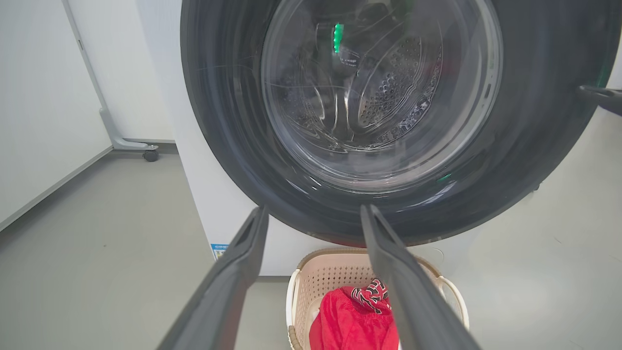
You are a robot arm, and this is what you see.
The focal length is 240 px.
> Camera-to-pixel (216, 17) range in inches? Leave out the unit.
11.1
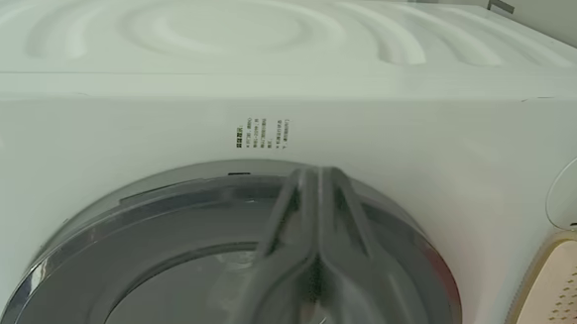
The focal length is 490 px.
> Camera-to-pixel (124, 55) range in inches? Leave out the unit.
19.0
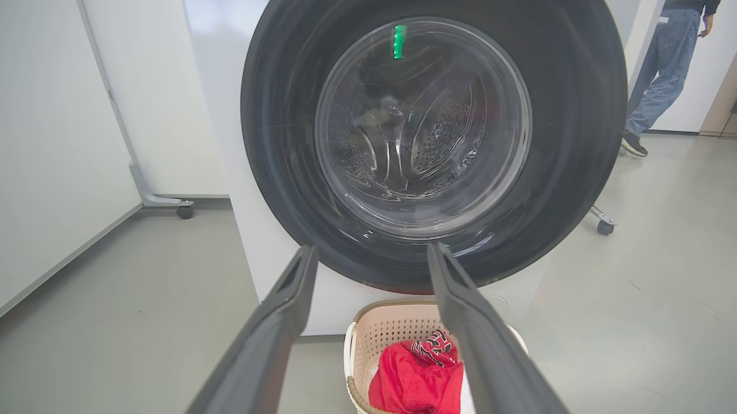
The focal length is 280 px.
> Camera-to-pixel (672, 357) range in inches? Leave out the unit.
24.2
